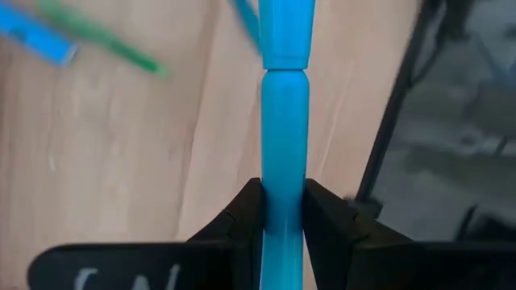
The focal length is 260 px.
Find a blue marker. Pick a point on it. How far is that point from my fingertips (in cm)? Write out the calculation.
Where the fingertips would meet: pixel (284, 192), depth ≈ 11.0 cm
Blue marker: pixel (284, 121), depth ≈ 8.7 cm
Ahead = object depth - fingertip depth = 8.7 - 11.0 = -2.3 cm
Right of the fingertips ≈ -0.2 cm
Down from the fingertips ≈ -2.8 cm
Distance = √(ahead² + right² + down²) = √((-2.3)² + (-0.2)² + (-2.8)²) = 3.6 cm
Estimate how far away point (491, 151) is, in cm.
35.8
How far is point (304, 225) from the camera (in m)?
0.093
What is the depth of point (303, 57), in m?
0.085
